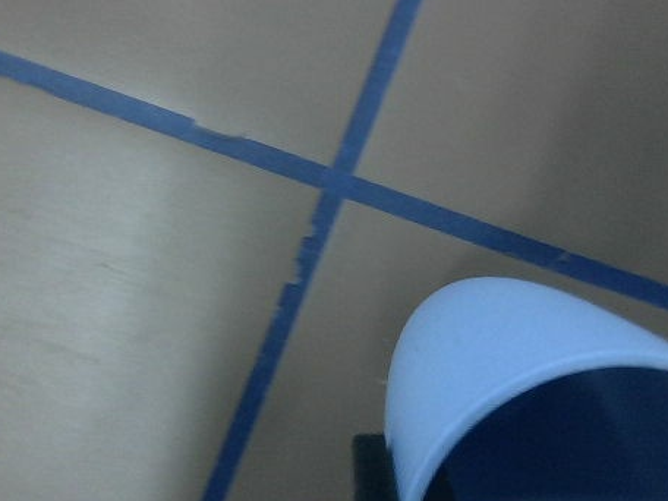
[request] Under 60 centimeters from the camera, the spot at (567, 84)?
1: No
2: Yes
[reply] 2
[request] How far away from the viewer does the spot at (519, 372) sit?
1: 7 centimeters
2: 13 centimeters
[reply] 2
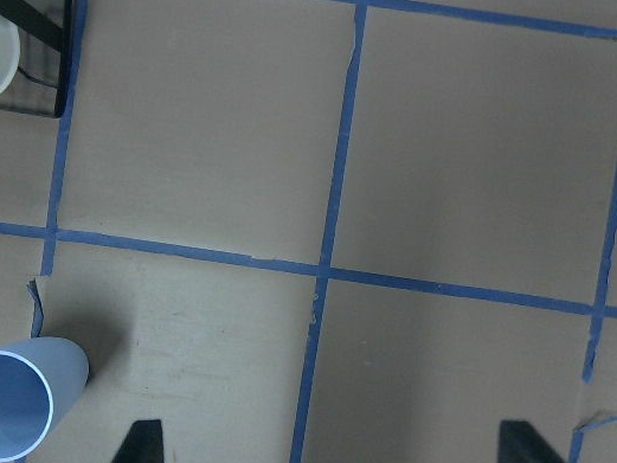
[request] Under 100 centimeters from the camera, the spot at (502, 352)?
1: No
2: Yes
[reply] 2
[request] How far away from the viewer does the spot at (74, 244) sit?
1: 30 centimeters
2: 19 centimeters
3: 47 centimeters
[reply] 3
